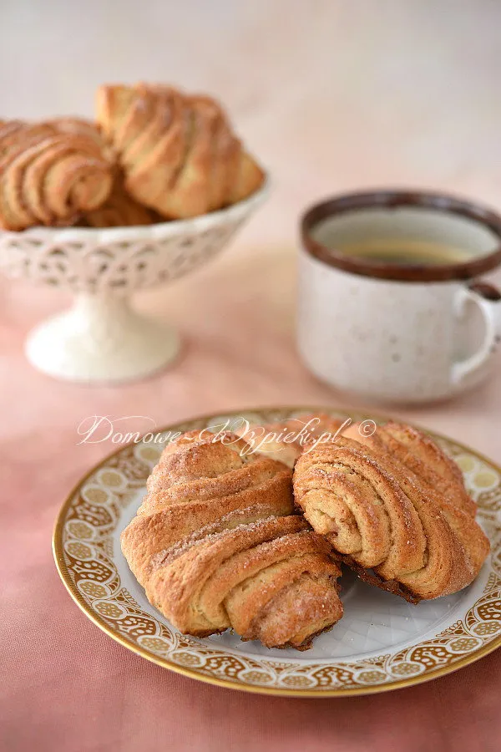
In the real scene, the bowl pedestal foot at x=101, y=342 and the golden brown pastry at x=230, y=546 are separated by 262 mm, point to point.
The distance from the camera to the point at x=288, y=246 exceeds that to the bowl pedestal foot at x=101, y=342 by 196 mm.
distance from the point at x=74, y=642 to the point at x=257, y=566 is roughly 90 mm
The golden brown pastry at x=230, y=546 appears at a camera distance of 551 mm.
Seen from the camera, the point at x=467, y=316 lies at a depth of 726 mm.
Judging by eye, the point at x=257, y=566 is 549 mm from the camera.
Judging by eye, the point at x=74, y=642 is 580 mm from the camera.
